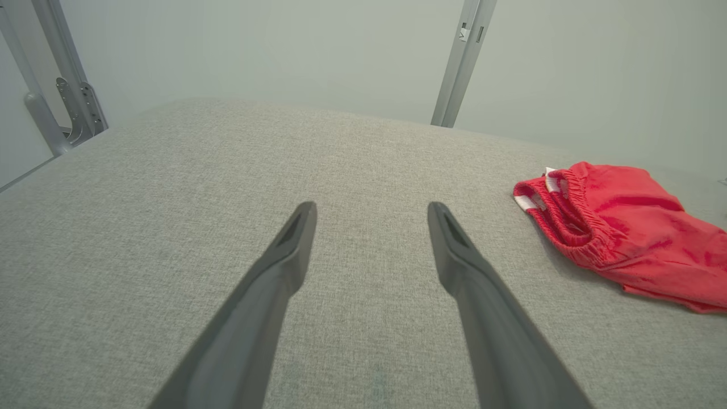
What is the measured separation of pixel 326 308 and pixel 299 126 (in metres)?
0.262

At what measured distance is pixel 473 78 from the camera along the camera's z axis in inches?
27.73

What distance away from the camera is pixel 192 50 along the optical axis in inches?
26.83

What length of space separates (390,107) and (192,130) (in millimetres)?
523

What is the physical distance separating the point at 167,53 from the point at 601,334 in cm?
95.0

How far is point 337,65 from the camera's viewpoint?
688 mm

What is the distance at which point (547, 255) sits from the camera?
23.2 cm

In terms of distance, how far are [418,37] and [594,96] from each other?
19.63 inches

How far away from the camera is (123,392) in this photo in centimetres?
13.2

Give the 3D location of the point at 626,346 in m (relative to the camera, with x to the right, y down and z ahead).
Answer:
(0.183, 0.106, 0.179)

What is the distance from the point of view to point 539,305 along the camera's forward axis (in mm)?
195

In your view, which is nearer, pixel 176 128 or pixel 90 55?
pixel 176 128

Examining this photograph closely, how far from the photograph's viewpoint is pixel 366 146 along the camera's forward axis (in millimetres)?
343

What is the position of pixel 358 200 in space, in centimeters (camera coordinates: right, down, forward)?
(-0.4, 0.6, 25.7)

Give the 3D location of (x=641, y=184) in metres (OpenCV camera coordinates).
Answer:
(0.292, -0.010, 0.275)

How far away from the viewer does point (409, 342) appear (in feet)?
0.552

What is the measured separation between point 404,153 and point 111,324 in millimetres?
303

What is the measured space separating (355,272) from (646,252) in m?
0.227

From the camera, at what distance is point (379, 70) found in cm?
69.2

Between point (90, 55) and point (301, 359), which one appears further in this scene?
point (90, 55)

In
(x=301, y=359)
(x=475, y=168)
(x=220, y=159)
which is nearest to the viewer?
(x=301, y=359)

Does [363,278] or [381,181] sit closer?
[363,278]

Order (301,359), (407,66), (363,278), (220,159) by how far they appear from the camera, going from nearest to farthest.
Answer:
(301,359)
(363,278)
(220,159)
(407,66)
